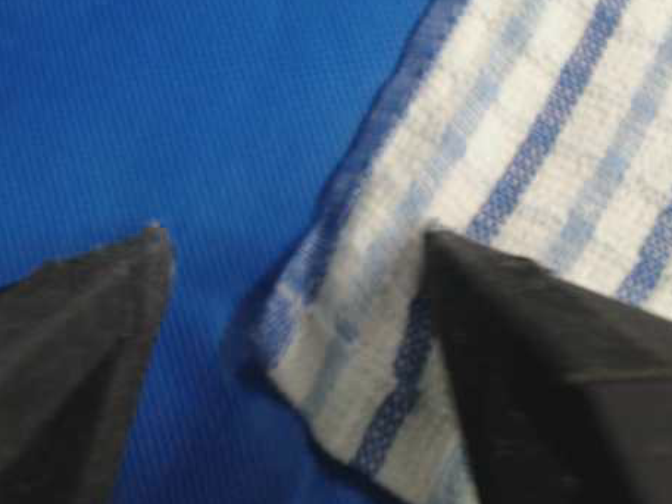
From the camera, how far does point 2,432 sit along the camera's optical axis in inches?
3.71

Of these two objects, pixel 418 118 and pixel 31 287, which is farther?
pixel 418 118

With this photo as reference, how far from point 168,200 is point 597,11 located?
9.0cm

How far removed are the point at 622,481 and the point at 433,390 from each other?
0.241 ft

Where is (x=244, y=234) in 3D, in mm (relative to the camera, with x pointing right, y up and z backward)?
(-17, 3, -170)

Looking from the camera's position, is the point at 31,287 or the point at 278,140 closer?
the point at 31,287

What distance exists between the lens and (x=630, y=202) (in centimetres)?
17.2

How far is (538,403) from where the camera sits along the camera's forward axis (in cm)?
10.7

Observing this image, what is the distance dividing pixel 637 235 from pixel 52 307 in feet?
0.344

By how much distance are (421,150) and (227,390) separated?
0.181 feet

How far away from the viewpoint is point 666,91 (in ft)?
0.582

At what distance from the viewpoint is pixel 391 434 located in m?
0.162

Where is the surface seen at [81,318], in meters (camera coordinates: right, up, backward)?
(-0.032, -0.008, -0.118)

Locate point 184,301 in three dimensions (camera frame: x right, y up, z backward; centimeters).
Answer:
(-2.7, -0.9, -16.7)

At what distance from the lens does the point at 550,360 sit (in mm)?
103

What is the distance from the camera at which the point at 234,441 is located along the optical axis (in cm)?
16.2

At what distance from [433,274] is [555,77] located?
49 millimetres

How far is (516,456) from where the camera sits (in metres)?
0.129

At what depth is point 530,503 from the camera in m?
0.125

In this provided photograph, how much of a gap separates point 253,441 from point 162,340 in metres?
0.024

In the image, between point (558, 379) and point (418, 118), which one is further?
point (418, 118)
